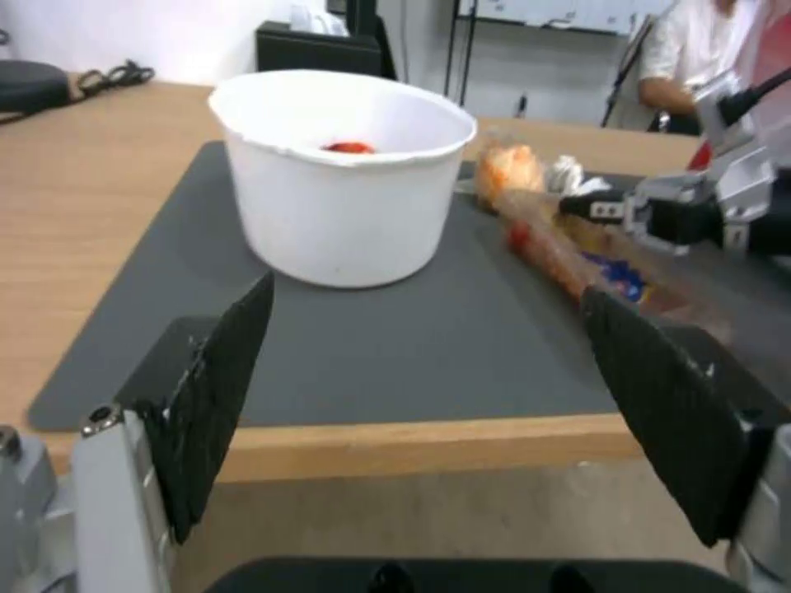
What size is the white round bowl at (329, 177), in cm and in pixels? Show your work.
True span ≈ 18.2 cm
Opposite edges: (230, 164), (451, 195)
Span in the image = sqrt((451 - 230)^2 + (195 - 164)^2) = 223 px
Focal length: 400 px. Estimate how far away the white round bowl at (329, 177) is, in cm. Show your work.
Distance = focal length * true span / span in the image = 400 * 18.2 / 223 = 32.6 cm
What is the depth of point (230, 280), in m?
0.334
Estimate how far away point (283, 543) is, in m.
1.049
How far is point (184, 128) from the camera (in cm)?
57.9
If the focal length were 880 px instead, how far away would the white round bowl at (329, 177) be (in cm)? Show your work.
Distance = focal length * true span / span in the image = 880 * 18.2 / 223 = 71.8 cm
